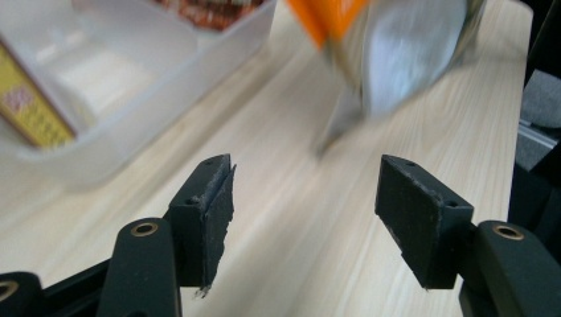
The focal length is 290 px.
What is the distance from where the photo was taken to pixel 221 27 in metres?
0.258

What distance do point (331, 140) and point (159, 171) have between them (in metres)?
0.127

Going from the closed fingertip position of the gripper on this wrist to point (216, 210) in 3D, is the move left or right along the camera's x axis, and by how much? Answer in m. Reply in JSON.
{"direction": "left", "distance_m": 0.028}

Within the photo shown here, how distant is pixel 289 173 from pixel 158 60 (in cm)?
15.2

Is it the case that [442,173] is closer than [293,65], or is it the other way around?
[442,173]

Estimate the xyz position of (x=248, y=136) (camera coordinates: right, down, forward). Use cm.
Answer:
(-2.3, -1.6, 21.5)

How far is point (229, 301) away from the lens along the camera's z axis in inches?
6.03

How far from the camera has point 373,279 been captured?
17.0 cm

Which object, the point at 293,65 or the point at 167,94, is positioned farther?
the point at 293,65

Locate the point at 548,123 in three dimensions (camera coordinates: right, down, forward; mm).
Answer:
(1099, -141, 1161)

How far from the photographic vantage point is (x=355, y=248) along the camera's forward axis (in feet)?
0.586

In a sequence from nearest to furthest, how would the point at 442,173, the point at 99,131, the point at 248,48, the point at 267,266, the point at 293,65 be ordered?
the point at 99,131 < the point at 267,266 < the point at 442,173 < the point at 248,48 < the point at 293,65

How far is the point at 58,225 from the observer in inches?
6.40

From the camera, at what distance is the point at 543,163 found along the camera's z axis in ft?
1.244

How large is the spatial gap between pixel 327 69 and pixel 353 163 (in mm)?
105

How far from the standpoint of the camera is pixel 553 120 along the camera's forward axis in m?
1.175

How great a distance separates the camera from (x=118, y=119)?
0.151m

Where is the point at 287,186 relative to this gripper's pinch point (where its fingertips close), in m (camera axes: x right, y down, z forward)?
(-0.005, 0.013, 0.084)

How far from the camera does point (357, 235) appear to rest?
184mm

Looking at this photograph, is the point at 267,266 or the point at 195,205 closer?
the point at 195,205

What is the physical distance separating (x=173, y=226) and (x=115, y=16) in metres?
0.235

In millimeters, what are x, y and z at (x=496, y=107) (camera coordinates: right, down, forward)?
(211, -49, 275)

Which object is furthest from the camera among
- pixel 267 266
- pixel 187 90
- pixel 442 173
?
pixel 442 173

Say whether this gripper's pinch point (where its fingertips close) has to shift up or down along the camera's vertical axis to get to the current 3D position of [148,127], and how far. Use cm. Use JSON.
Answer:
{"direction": "up", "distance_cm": 2.6}

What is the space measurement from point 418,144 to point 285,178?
11.9cm

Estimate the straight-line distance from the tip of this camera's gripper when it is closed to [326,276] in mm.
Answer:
85

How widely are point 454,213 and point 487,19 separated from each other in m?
0.429
